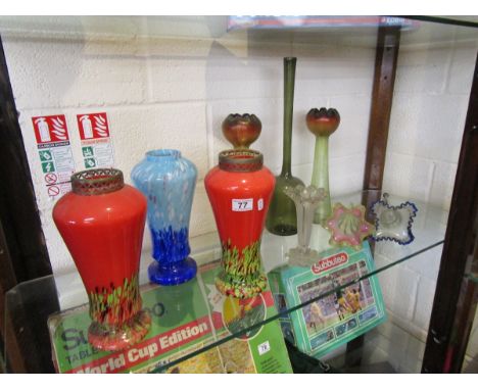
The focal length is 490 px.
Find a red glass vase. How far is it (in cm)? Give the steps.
Pixel: (106, 253)
Endpoints: (94, 169), (121, 347)
Apparent span = √((121 − 94)² + (347 − 169)²) = 180 px
Physical span ≈ 26.6 cm
Depth = focal length × physical span / apparent span = 490 × 26.6 / 180 = 72.4 cm
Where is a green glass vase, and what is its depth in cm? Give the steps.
Pixel: (284, 180)
Endpoints: (282, 235), (290, 57)
Apparent span = √((290 − 282)² + (235 − 57)²) = 178 px
Physical span ≈ 40.2 cm
Depth = focal length × physical span / apparent span = 490 × 40.2 / 178 = 110.7 cm
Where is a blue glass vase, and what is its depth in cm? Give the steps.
Pixel: (168, 212)
Endpoints: (162, 149), (174, 284)
Apparent span = √((174 − 162)² + (284 − 149)²) = 136 px
Physical span ≈ 24.1 cm
Depth = focal length × physical span / apparent span = 490 × 24.1 / 136 = 86.8 cm
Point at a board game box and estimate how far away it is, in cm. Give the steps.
Pixel: (181, 335)
Endpoints: (52, 343), (279, 327)
Apparent span = √((279 − 52)² + (343 − 327)²) = 228 px
Physical span ≈ 40.4 cm
Depth = focal length × physical span / apparent span = 490 × 40.4 / 228 = 86.8 cm
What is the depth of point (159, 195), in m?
0.848
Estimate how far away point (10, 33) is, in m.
0.806
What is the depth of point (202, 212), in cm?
108.9
